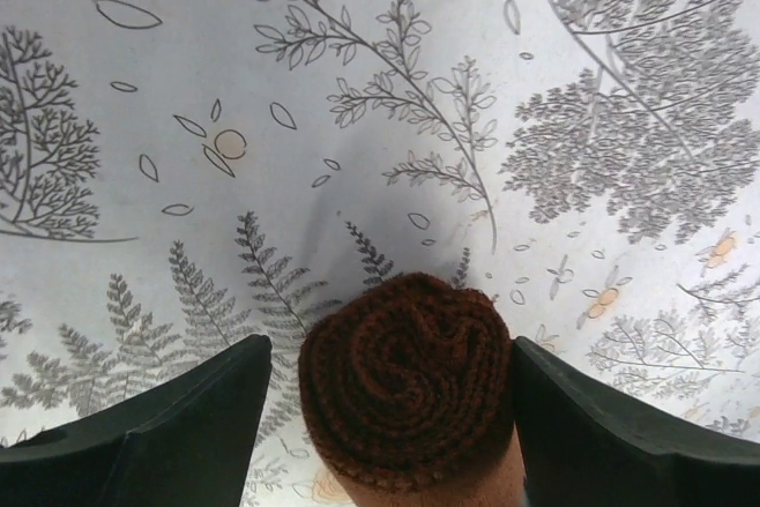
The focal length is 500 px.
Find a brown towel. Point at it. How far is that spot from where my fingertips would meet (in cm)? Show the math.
Where the fingertips would meet: pixel (387, 347), depth ≈ 14.9 cm
Brown towel: pixel (405, 355), depth ≈ 14.1 cm
Forward = object depth − fingertip depth = 14.1 − 14.9 = -0.8 cm
Right of the fingertips ≈ 0.5 cm
Down from the fingertips ≈ 0.1 cm
Total distance = √(forward² + right² + down²) = √((-0.8)² + 0.5² + 0.1²) = 0.9 cm
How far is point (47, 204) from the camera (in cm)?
11.1
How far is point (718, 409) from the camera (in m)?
0.334
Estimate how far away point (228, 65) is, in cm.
10.8
